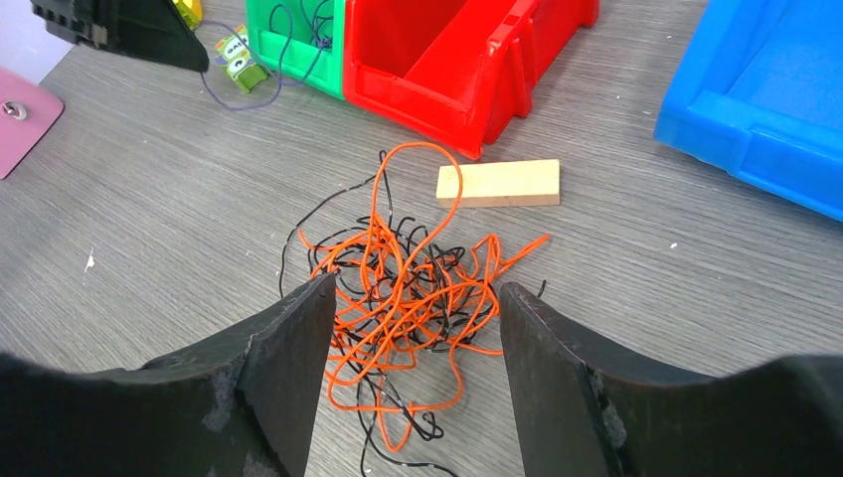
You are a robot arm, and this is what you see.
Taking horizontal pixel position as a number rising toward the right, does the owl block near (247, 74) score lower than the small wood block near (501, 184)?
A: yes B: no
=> A
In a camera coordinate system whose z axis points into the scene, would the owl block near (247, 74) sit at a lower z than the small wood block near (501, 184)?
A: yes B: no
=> B
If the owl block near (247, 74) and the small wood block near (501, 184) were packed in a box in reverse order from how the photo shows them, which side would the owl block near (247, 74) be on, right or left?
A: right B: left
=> A
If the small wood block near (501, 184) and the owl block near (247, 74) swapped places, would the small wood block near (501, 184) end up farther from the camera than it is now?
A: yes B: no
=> A
